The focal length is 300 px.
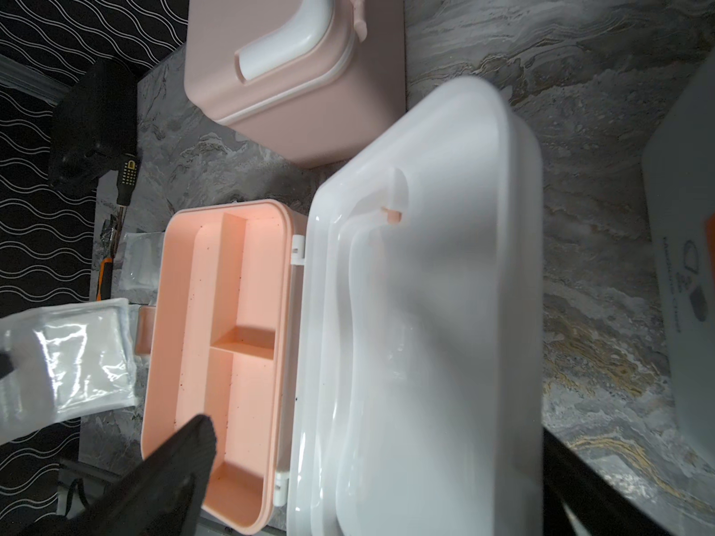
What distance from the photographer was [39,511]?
60.3cm

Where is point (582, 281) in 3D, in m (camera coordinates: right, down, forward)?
(0.177, 0.010, 0.231)

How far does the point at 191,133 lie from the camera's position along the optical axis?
0.508 meters

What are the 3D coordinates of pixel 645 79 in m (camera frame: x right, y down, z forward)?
(0.223, -0.136, 0.223)

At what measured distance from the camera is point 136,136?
602 mm

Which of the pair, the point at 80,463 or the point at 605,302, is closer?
the point at 605,302

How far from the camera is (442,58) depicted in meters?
0.307

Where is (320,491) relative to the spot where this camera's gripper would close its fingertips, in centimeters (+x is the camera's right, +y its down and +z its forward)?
(-2.5, 7.8, 9.1)

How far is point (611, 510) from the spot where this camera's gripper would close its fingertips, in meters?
0.060

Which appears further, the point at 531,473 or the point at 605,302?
the point at 605,302

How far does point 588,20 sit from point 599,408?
29.6 cm

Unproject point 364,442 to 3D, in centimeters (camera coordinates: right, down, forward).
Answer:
(0.4, 8.5, 15.8)

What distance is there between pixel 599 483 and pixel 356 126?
0.920 feet

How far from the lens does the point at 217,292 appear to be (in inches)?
10.70

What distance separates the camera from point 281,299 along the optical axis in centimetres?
21.5

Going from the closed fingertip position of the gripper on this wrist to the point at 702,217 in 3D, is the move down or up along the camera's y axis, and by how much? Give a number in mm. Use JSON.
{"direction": "up", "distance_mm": 71}

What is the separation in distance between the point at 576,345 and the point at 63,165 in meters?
0.903

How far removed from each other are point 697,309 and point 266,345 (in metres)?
0.274

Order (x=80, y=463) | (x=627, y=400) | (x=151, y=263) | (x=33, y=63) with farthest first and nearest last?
(x=33, y=63) > (x=80, y=463) > (x=151, y=263) > (x=627, y=400)

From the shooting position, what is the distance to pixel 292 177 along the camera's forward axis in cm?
39.1

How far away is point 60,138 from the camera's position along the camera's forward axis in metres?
0.642

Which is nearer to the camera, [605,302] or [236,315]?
[605,302]

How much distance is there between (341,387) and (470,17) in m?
0.348

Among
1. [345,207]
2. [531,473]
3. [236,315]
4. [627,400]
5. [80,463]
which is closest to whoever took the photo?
[531,473]

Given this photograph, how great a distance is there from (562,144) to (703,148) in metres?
0.122

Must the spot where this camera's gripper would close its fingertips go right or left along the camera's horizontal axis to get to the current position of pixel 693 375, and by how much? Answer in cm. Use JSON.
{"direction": "right", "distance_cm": 18.1}

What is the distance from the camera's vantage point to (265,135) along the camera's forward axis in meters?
0.291
